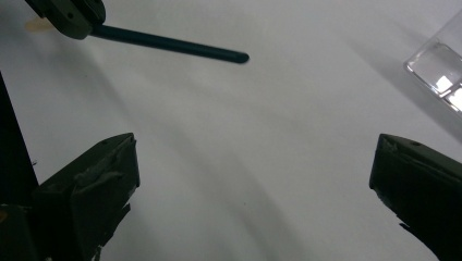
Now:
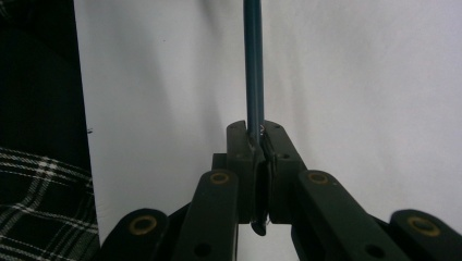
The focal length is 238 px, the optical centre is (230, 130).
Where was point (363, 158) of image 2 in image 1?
[271, 108]
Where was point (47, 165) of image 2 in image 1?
out of view
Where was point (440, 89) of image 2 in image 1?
[309, 45]
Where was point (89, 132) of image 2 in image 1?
[34, 164]
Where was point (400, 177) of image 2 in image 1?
[304, 113]
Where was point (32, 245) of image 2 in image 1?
out of view
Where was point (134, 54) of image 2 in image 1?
[63, 94]
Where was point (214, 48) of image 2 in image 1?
[129, 70]
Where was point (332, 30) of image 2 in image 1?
[217, 31]
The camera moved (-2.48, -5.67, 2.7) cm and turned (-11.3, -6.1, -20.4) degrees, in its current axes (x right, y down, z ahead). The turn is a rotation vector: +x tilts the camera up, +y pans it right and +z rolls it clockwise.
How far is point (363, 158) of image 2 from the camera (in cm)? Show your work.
Same point in image 1: (271, 108)
Lens distortion: small
Corrected for the turn = (271, 108) rotated by (11.3, 6.1, 20.4) degrees = (313, 80)
Parallax in y = 80 - 158 = -78 px
Pixels from centre = 80 - 130 = -50 px
Depth = (focal length × move down - pixels from centre × move ahead) / parallax = (238 × (-5.67) - (-50) × 2.7) / (-78) = (-1349.46 - (-135)) / (-78) = -1214.46 / (-78) = 15.6 cm
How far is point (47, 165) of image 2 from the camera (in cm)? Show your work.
Same point in image 1: out of view, so can't triangulate
Depth ≈ 15.5 cm
